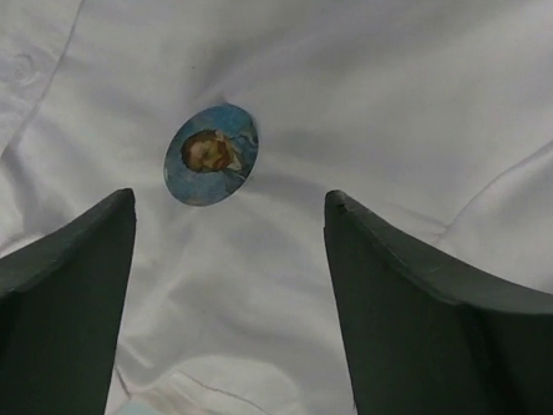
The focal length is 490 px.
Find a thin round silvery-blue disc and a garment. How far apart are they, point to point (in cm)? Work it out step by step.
Thin round silvery-blue disc: pixel (211, 156), depth ≈ 18.5 cm
Garment: pixel (407, 6), depth ≈ 17.8 cm
Gap across the image ≈ 9.1 cm
Depth gap = 18.5 − 17.8 = 0.7 cm
Straight-line distance = √(gap across the image² + depth gap²) = √(9.1² + 0.7²) = 9.1 cm
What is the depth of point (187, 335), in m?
0.203
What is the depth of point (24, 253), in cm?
9.6
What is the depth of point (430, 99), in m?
0.179
